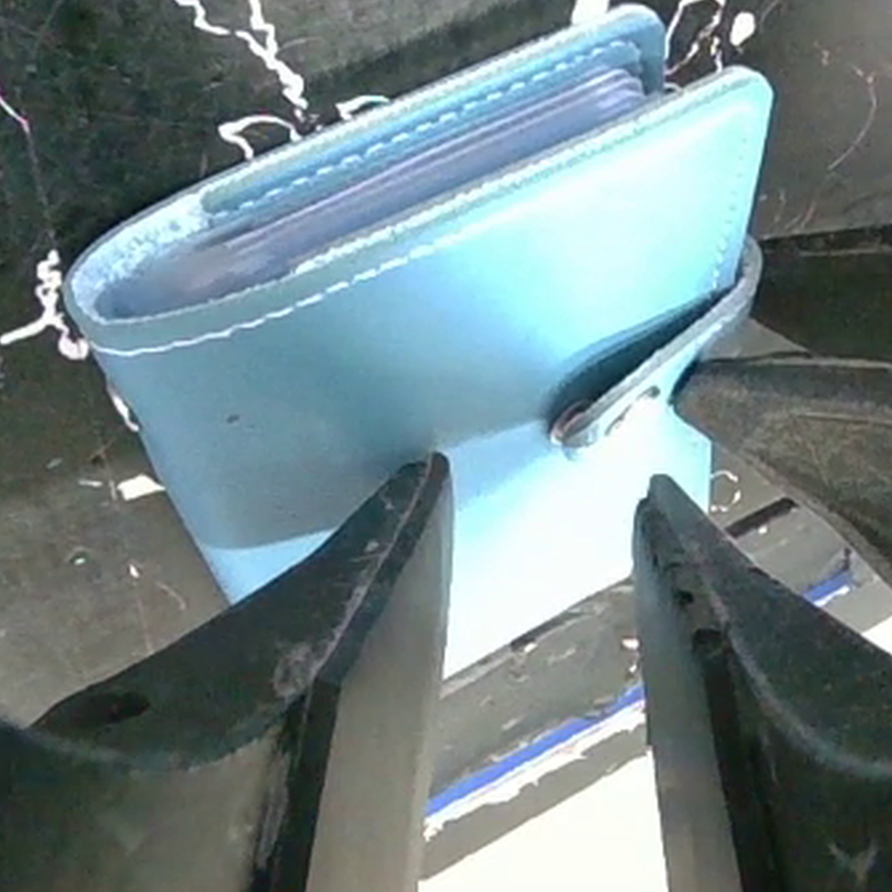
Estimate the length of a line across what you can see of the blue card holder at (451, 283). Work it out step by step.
Actual size ≈ 7.8 cm
Opposite edges: (176, 508), (752, 196)
Apparent size = √((752 - 176)² + (508 - 196)²) = 655 px
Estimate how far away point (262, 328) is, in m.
0.12
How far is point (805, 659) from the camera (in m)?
0.08
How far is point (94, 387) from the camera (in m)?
0.13
